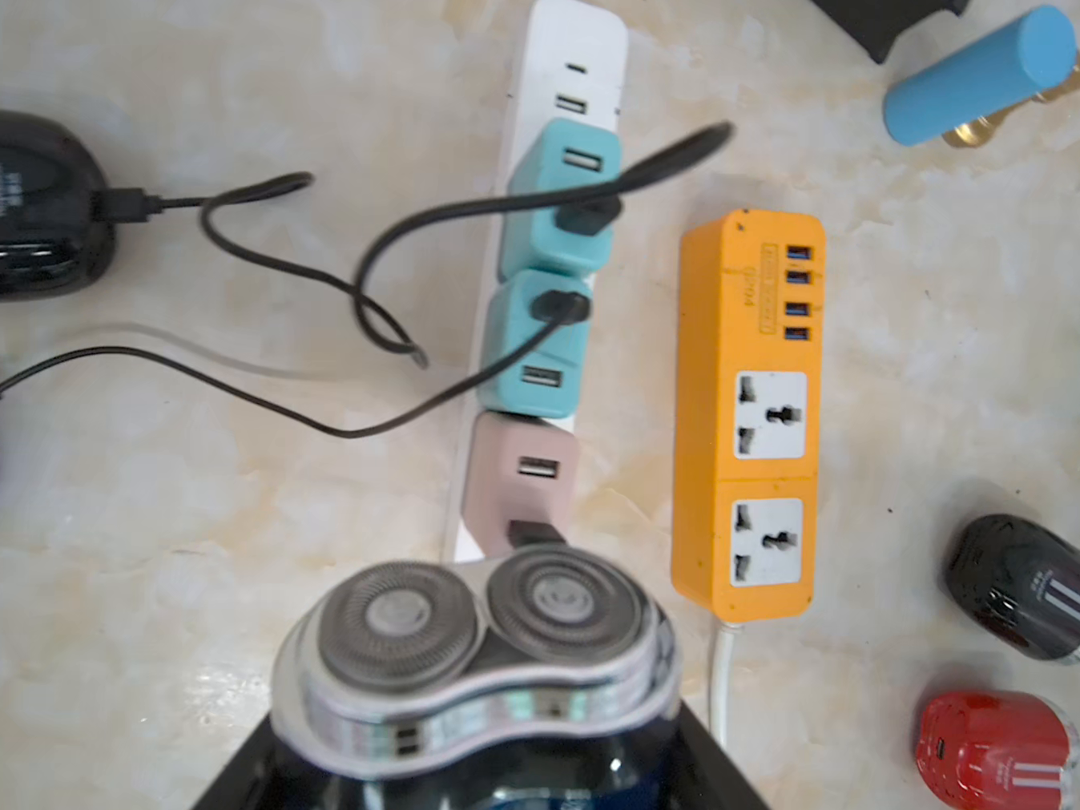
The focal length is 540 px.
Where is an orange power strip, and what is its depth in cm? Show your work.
Location: (755, 257)
Edge pixels: (742, 620), (754, 210)
Span in the image = √((754 − 742)² + (620 − 210)²) = 410 px
Physical span ≈ 15.6 cm
Distance = focal length × physical span ÷ span in the image = 540 × 15.6 ÷ 410 = 20.5 cm
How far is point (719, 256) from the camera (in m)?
0.216
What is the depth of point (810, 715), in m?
0.269
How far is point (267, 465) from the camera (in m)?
0.210
